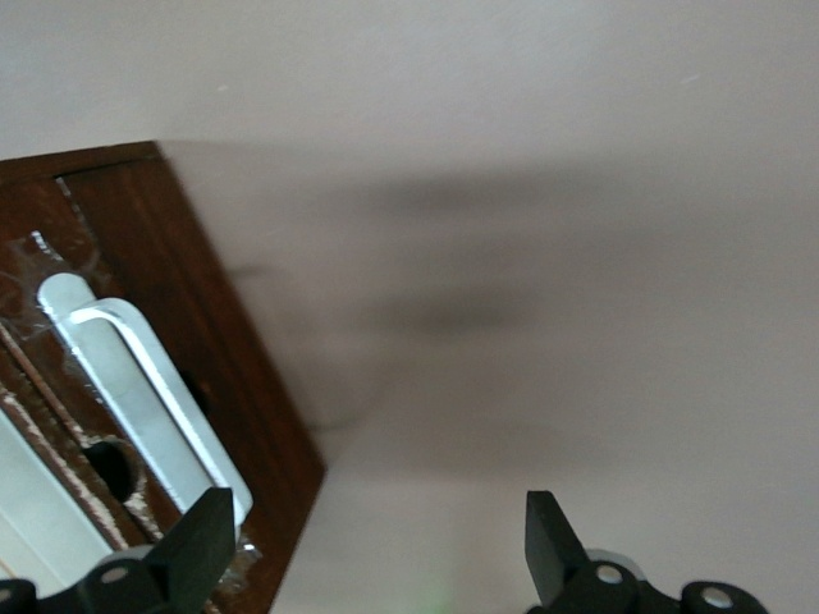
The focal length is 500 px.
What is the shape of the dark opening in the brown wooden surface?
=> Round
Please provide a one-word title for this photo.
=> Handle
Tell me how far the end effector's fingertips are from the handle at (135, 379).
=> Roughly 22.4 centimeters
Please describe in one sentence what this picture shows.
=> The picture shows part of a dark brown wooden object with a silver metal handle and a hole in it, set against a plain pale surface with soft shadows, with two black gripper fingers at the bottom edge.
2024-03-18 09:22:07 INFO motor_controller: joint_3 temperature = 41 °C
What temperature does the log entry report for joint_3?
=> The log entry reports a temperature of 41 °C for joint_3.
